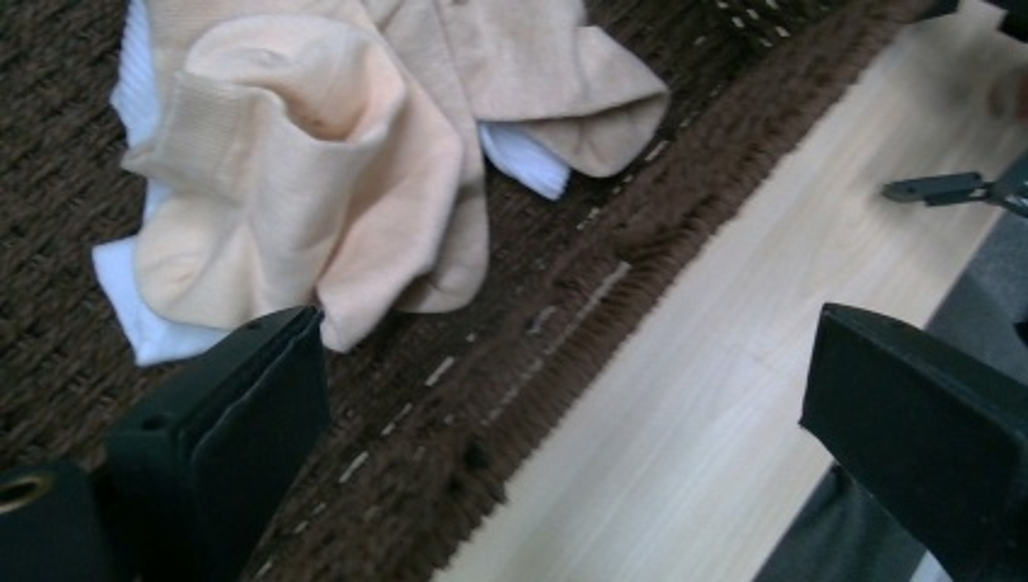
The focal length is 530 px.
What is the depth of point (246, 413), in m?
0.067
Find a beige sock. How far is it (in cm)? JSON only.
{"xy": [304, 151], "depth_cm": 15.4}
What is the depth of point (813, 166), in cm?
28.5
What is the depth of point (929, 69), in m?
0.307
